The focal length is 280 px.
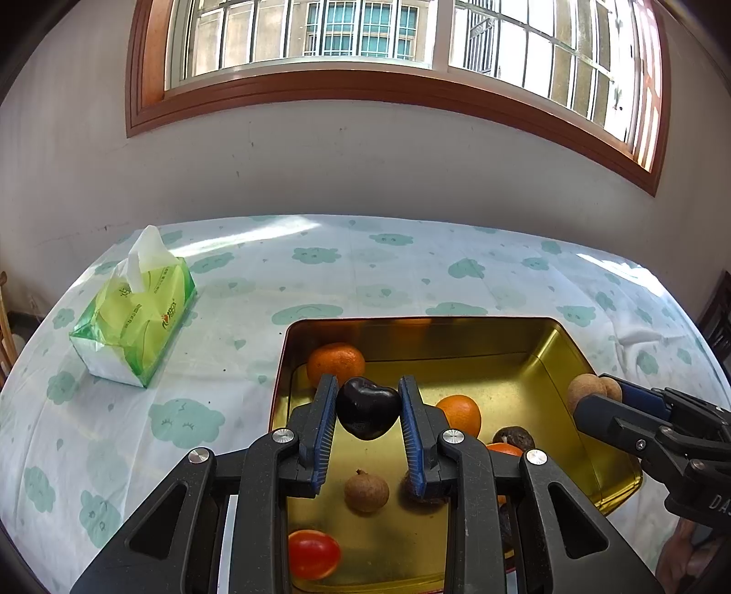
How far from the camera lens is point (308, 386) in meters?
0.209

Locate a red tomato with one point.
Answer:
(315, 553)

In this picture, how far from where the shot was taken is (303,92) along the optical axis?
0.420 m

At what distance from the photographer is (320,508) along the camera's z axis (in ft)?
0.453

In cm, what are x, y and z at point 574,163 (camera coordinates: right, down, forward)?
(51.5, -36.4, 48.6)

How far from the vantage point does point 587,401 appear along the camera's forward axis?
0.092 m

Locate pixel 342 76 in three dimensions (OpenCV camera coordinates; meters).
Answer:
(-0.047, -0.447, 0.402)

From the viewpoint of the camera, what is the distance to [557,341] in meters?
0.214

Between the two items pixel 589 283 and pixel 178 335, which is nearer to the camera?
pixel 178 335

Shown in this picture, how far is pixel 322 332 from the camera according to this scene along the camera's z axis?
0.666 feet

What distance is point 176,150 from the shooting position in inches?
18.30

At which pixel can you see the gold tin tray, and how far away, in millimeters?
[425, 320], 209 millimeters

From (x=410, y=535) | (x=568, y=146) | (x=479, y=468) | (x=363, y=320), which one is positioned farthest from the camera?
(x=568, y=146)

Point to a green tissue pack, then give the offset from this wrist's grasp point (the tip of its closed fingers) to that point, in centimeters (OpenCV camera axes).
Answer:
(135, 315), offset (-20.0, -3.0, 5.1)

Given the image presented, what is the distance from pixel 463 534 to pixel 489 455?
30 millimetres

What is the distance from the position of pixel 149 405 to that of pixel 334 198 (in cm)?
52.4

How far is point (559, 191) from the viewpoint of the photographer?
53.6cm

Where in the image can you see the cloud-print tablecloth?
(365, 274)

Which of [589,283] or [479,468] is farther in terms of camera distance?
[589,283]

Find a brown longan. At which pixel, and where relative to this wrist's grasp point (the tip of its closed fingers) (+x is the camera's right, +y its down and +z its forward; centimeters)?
[366, 491], offset (0.0, 6.6, 0.2)

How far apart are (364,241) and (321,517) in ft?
1.178

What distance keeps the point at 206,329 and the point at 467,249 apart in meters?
0.381
